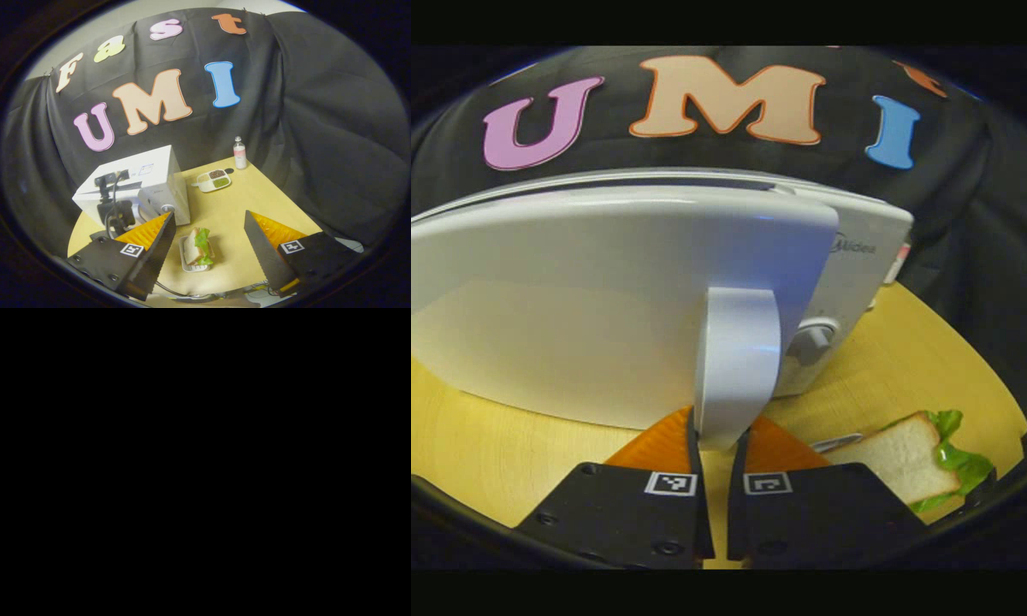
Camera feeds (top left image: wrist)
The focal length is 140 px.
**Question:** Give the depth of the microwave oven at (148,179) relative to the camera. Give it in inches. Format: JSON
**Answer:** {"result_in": 13.3}

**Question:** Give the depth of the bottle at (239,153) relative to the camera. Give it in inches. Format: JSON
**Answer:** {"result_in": 24.9}

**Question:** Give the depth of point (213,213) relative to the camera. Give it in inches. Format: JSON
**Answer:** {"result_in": 18.3}

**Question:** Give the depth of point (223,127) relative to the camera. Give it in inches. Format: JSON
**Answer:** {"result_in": 28.7}

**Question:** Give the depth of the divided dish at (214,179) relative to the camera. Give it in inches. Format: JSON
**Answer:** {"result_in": 25.3}

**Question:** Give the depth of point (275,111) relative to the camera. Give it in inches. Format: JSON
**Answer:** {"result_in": 28.2}

